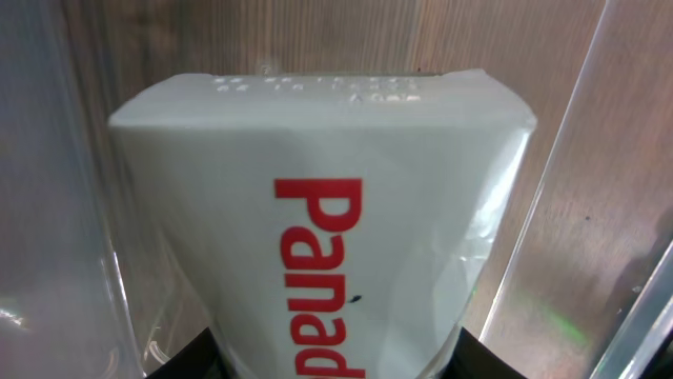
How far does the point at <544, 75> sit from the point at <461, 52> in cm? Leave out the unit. 4.8
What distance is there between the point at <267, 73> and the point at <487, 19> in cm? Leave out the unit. 9.0
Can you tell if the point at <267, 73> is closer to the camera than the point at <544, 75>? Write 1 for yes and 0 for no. 1
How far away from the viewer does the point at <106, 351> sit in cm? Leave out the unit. 14.9
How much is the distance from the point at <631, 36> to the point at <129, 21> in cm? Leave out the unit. 21.3
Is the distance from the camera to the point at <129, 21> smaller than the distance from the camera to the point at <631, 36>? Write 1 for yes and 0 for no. 1
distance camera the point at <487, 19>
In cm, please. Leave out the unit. 13.6
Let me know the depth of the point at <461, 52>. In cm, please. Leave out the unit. 13.8
